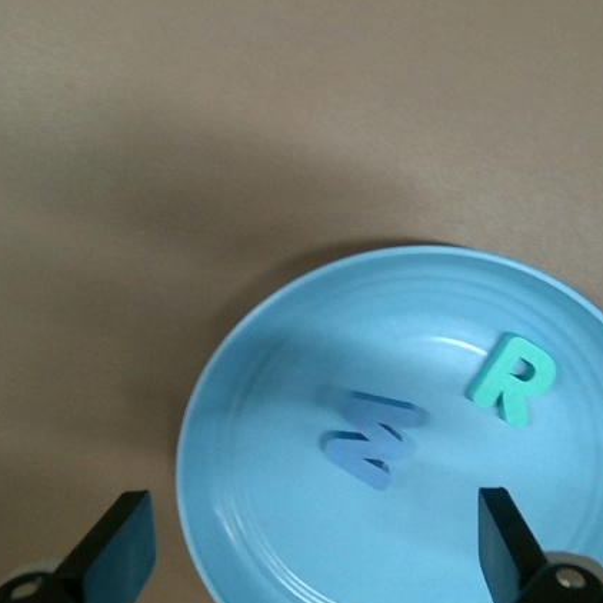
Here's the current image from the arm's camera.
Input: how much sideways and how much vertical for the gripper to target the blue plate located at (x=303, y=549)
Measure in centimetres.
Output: Go 1.0 cm to the left and 6.2 cm down.
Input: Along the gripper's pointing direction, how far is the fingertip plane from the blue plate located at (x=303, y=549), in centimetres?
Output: The blue plate located at (x=303, y=549): 7.3 cm.
